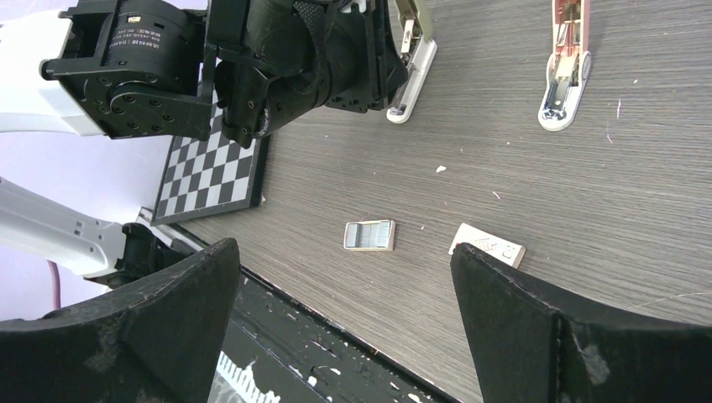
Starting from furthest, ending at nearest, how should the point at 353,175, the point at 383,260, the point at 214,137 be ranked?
the point at 214,137 → the point at 353,175 → the point at 383,260

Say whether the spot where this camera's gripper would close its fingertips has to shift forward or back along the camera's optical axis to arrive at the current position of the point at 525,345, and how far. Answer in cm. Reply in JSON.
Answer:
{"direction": "back", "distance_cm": 6.1}

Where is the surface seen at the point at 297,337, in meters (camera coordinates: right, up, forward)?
(-0.063, -0.152, 0.418)

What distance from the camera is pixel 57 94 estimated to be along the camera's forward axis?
203 mm

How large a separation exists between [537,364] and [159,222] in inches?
28.50

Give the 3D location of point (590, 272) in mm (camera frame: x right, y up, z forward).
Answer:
(177, -49, 267)

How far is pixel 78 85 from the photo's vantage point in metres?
0.20

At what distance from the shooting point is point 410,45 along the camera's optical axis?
0.40 metres

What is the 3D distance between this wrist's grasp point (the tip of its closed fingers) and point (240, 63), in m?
0.14

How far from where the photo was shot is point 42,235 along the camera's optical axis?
379 millimetres

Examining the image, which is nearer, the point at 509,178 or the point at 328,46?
the point at 328,46

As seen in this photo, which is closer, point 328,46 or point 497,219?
point 328,46

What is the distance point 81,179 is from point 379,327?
679 millimetres

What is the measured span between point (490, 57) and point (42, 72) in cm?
36.7

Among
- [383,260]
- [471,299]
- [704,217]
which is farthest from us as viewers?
[383,260]

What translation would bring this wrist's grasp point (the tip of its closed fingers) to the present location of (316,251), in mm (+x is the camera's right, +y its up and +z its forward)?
(-39, -37, 292)

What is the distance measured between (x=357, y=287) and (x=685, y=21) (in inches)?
14.08

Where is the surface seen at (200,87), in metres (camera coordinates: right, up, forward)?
(-0.099, 0.078, 0.236)

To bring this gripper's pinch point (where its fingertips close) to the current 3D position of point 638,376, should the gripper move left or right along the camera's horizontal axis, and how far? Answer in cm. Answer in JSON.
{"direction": "right", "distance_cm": 4.7}

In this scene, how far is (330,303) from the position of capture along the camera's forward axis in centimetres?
40.6

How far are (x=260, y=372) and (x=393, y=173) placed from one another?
28.5 cm

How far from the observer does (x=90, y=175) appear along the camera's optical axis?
2.342ft

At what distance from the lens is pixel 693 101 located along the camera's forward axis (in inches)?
10.17

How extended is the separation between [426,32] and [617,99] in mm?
204

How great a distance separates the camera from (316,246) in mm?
445

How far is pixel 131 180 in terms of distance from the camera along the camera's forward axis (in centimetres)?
76.9

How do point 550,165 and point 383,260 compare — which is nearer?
point 550,165
